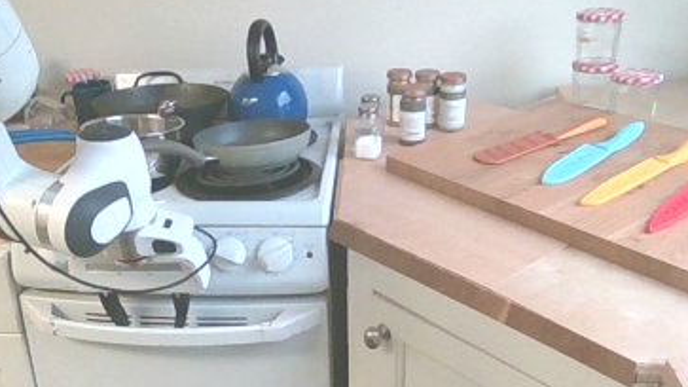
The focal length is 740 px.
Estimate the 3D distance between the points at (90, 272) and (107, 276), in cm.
2.5
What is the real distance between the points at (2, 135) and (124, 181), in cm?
15.4
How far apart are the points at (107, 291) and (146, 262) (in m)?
0.093
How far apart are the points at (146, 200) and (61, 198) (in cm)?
13.7
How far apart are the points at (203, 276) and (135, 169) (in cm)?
18.5
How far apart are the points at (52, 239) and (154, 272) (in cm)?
19.0
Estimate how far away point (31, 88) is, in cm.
75.0
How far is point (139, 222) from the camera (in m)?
0.978
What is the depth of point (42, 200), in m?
0.890
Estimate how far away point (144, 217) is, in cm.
98.2
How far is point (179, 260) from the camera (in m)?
1.015
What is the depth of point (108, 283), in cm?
106.2
